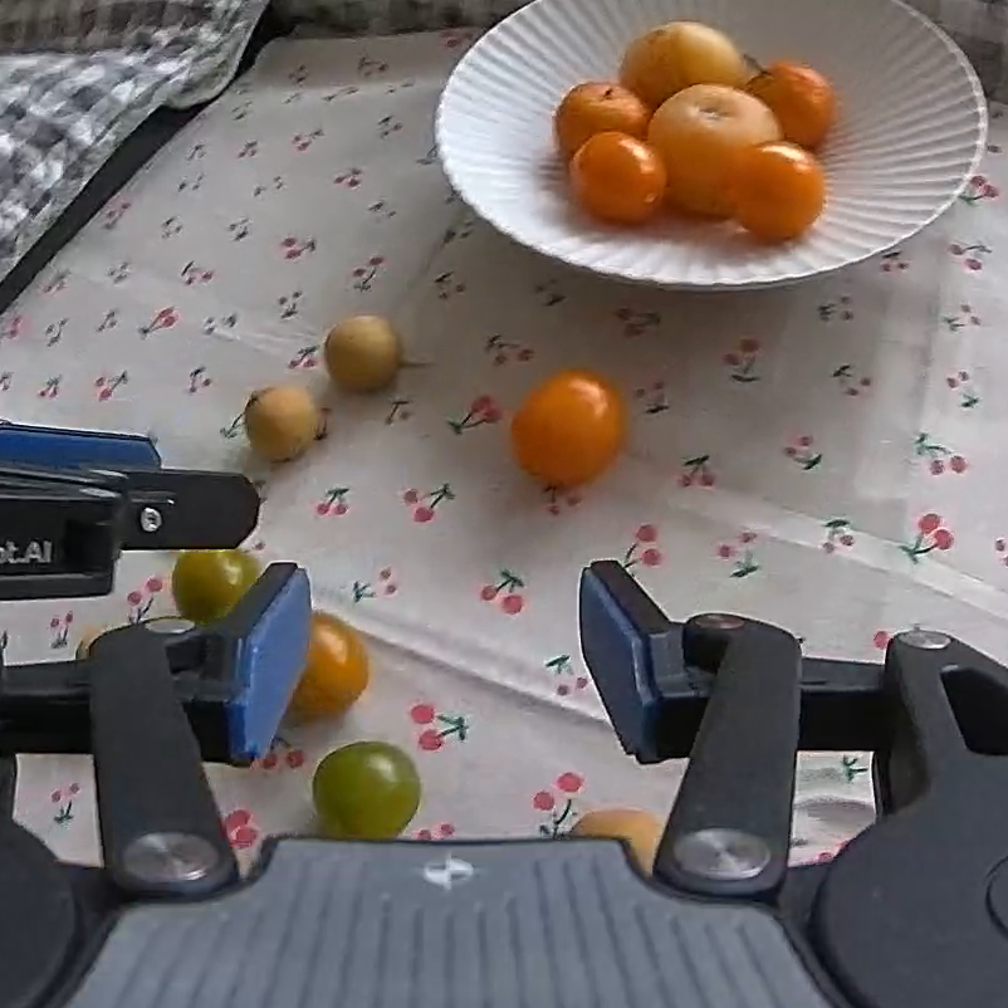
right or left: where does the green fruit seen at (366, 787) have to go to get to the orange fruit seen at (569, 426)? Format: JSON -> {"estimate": "right"}
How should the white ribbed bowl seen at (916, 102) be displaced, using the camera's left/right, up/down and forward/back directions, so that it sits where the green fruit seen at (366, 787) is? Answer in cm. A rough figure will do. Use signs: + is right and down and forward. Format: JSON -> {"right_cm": -20, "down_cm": 21, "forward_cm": -10}
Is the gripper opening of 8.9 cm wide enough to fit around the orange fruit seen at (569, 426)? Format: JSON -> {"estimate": true}
